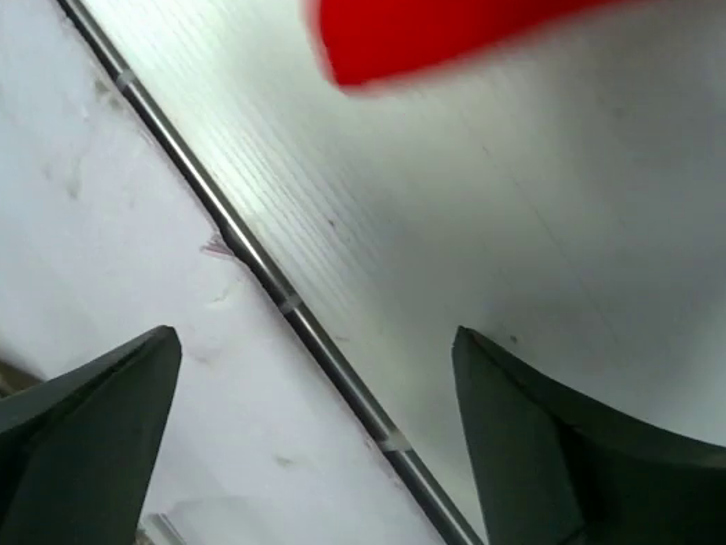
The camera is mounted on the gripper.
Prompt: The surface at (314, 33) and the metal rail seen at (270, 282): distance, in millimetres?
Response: approximately 90 mm

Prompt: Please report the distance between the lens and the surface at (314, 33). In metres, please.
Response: approximately 0.128 m

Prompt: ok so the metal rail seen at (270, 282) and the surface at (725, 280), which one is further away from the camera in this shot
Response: the metal rail seen at (270, 282)

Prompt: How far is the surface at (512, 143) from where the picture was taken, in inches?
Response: approximately 4.5 in

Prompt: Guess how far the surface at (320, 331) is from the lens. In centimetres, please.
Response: approximately 19.2 cm

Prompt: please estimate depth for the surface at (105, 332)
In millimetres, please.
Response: approximately 322 mm

